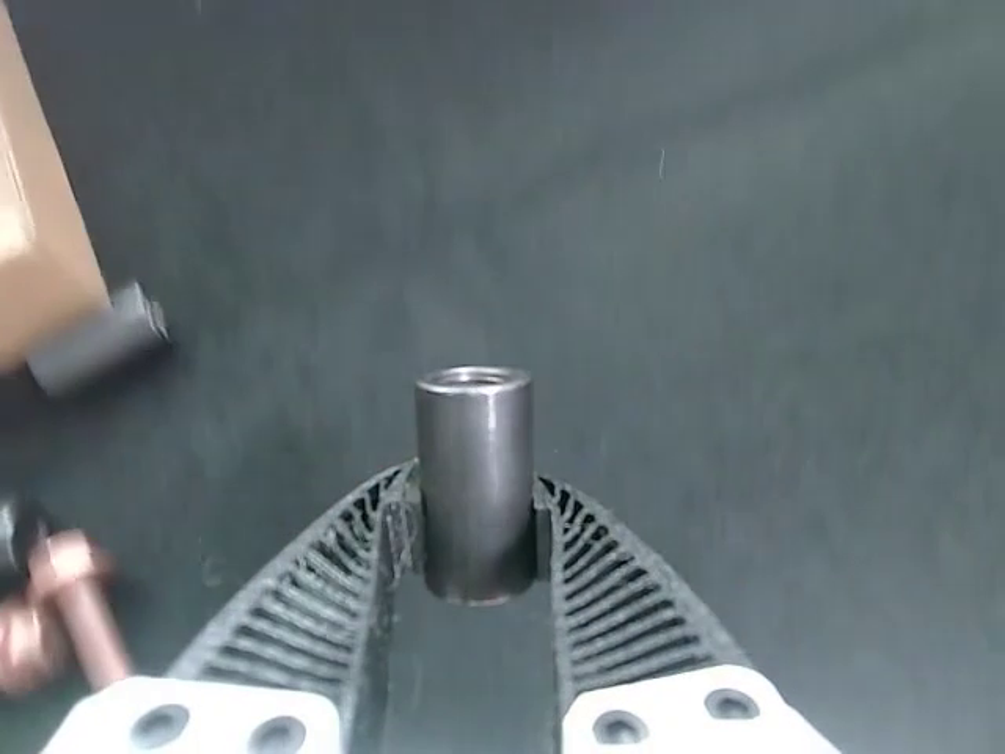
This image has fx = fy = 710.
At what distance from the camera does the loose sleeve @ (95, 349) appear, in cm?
22.0 centimetres
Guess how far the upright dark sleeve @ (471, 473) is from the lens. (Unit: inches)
4.5 inches
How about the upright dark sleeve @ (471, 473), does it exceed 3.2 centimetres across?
No
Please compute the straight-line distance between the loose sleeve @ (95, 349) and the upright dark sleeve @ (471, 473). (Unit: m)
0.164 metres
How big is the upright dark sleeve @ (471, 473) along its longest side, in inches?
1.6 inches
